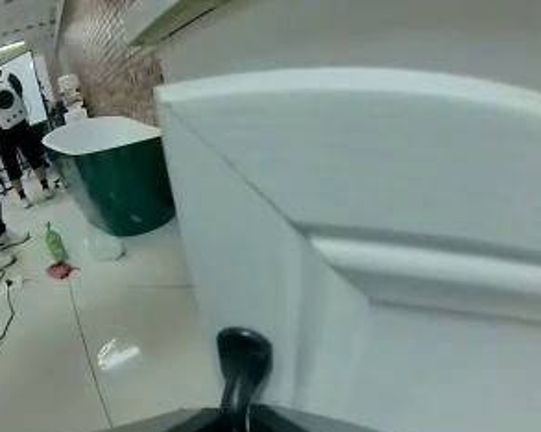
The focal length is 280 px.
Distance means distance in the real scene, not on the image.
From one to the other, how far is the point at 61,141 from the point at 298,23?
2148 millimetres

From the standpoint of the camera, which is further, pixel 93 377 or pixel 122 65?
pixel 122 65

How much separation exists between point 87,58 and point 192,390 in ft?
10.94

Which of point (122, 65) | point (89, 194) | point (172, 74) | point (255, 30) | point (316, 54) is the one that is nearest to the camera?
point (316, 54)

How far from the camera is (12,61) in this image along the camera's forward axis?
2442 mm

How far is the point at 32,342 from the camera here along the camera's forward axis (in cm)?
72.7

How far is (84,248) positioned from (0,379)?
2.978 ft

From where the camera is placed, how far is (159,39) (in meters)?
0.36

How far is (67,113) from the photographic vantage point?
292.8 cm

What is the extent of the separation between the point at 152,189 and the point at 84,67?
255.4 cm

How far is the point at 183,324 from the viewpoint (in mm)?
850

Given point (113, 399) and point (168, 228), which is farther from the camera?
point (168, 228)

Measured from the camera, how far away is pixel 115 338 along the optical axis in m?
0.78

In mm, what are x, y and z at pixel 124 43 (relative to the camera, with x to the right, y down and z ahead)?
(-956, -1238, 1689)

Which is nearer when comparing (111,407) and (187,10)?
(187,10)

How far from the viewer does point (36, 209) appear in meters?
2.13

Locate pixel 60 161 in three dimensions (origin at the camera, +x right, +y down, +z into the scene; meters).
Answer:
(-1.254, -0.381, 1.438)

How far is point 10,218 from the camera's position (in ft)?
6.54

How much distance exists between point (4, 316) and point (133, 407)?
2.831ft

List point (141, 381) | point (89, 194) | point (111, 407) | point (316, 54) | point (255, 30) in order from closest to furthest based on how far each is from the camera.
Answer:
point (316, 54), point (255, 30), point (111, 407), point (141, 381), point (89, 194)

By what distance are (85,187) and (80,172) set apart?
9.3 centimetres

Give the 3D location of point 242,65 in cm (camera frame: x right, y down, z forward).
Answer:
(-2.5, -15.3, 27.4)

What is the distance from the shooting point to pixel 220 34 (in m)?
0.28
